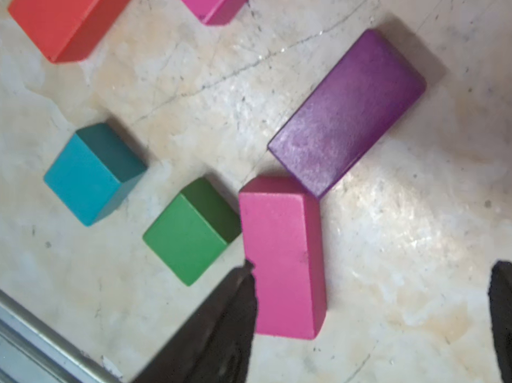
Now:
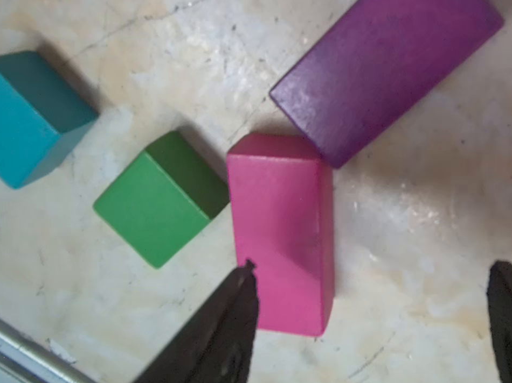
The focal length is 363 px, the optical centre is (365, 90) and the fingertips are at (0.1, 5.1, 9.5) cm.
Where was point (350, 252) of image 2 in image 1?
[337, 270]
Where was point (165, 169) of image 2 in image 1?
[195, 206]
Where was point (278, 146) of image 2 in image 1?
[276, 185]
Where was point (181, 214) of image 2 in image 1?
[207, 242]
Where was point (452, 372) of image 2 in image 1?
[429, 376]
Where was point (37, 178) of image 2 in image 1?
[102, 218]
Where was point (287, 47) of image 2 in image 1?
[281, 111]
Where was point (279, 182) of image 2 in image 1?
[276, 212]
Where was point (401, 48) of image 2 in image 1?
[356, 109]
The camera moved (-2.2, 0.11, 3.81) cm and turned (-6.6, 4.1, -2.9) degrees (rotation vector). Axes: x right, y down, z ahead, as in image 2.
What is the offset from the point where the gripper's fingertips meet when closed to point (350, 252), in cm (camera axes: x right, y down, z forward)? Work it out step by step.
Match in image 1: (337, 270)
Lens distortion: small
Corrected for the turn = (337, 270) rotated by (6.6, -4.1, 2.9) degrees = (305, 220)
Shift in x = 305 − 350 = -45 px
Pixels from centre = 305 − 365 = -60 px
Depth = (focal length × move right − pixels from centre × move ahead) / shift = (363 × (-2.2) − (-60) × 3.81) / (-45) = (-798.6 − (-228.6)) / (-45) = -570 / (-45) = 12.7 cm
Right of the camera ≈ -0.5 cm
Down from the camera ≈ 5.3 cm
From the fingertips = (right, down, depth) − fingertips = (-0.5, 5.3, 12.7) − (0.1, 5.1, 9.5) = (-0.6, 0.2, 3.2) cm
Between the fingers? no
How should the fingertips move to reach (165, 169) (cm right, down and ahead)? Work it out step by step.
Match in image 1: (195, 206)
Lens distortion: small, but non-square pixels can throw off triangulation
Estimated depth ≈ 11.2 cm
Right of the camera = (x − centre x) × depth / focal length = (165 − 365) × 11.2 / 363 = -6.2 cm
Down from the camera = (y − centre y) × depth / focal length = (169 − 90) × 11.2 / 363 = 2.4 cm
From the fingertips = (right, down, depth) − fingertips = (-6.2, 2.4, 11.2) − (0.1, 5.1, 9.5) = (-6.3, -2.7, 1.7) cm
Between the fingers? no
